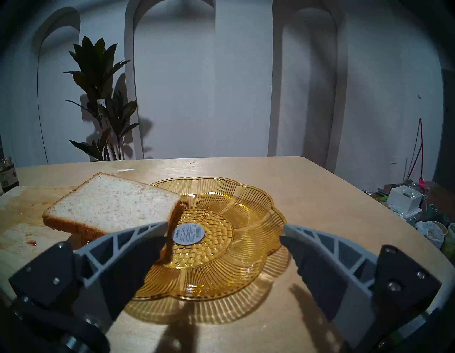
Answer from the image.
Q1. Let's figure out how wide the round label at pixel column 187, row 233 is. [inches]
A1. 1.5

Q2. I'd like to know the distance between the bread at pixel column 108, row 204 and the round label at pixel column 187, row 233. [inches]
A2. 3.9

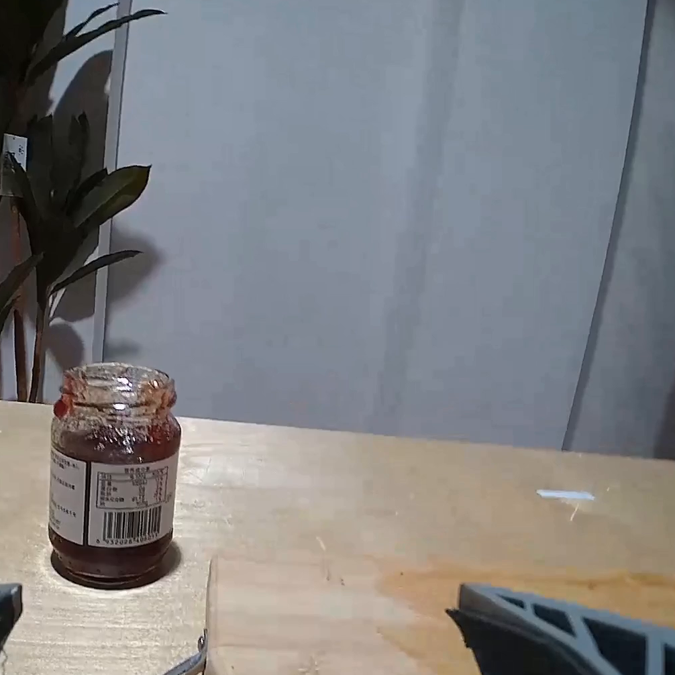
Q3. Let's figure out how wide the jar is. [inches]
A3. 2.1

